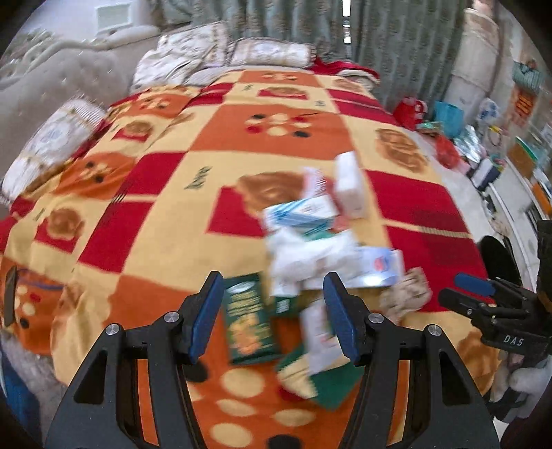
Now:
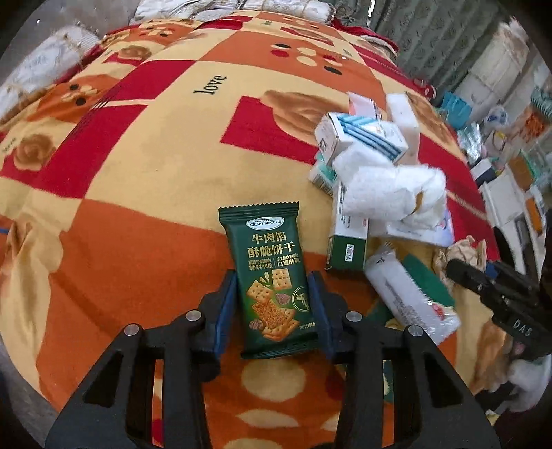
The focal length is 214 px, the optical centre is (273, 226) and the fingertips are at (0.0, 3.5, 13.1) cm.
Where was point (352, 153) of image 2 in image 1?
[278, 237]
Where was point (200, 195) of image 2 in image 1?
[196, 270]
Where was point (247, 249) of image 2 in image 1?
[228, 304]
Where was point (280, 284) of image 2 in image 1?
[249, 323]
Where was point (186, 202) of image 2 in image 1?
[188, 275]
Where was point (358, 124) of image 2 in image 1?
[289, 210]
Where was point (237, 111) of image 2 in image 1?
[217, 203]
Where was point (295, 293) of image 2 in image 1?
[259, 327]
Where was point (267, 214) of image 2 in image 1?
[239, 282]
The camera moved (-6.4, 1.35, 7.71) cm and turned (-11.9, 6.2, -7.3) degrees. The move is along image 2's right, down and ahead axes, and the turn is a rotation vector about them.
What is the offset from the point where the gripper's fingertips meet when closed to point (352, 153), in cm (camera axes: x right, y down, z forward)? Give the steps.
Same point in image 1: (278, 237)
Lens distortion: too large to triangulate
Estimated depth ≈ 11.7 cm
Right of the camera ≈ 4.8 cm
Down from the camera ≈ -4.3 cm
Offset = (right, down, depth) - fingertips = (4.8, -4.3, 11.7) - (0.0, 3.5, 13.1) = (4.8, -7.8, -1.4) cm
Between the fingers? no
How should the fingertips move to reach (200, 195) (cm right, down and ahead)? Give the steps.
Same point in image 1: (196, 270)
Lens distortion: too large to triangulate
Estimated depth ≈ 14.7 cm
Right of the camera ≈ -5.3 cm
Down from the camera ≈ -2.2 cm
Offset = (right, down, depth) - fingertips = (-5.3, -2.2, 14.7) - (0.0, 3.5, 13.1) = (-5.3, -5.7, 1.6) cm
Between the fingers? no
